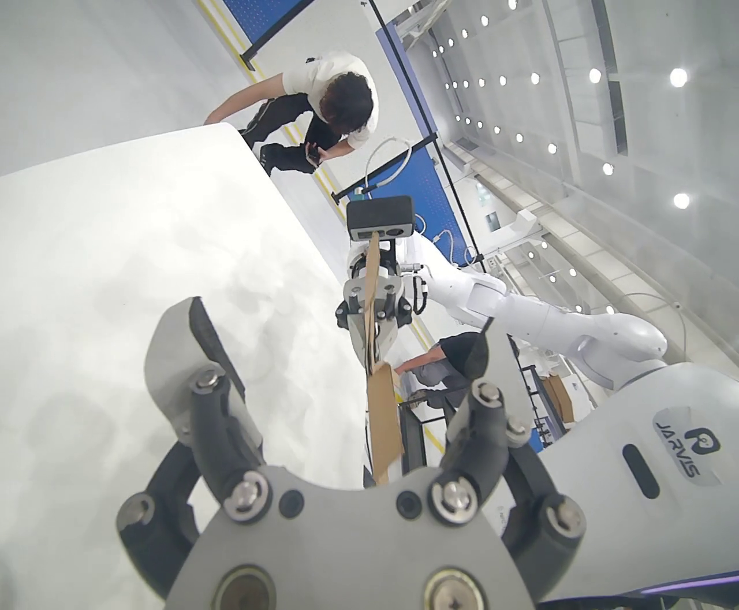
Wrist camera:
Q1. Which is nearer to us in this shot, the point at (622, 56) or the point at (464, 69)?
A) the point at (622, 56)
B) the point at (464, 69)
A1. A

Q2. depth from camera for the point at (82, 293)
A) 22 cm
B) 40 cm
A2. A

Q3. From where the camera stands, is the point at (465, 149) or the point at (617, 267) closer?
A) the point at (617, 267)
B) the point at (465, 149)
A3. A

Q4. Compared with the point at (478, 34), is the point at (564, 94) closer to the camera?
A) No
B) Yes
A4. B

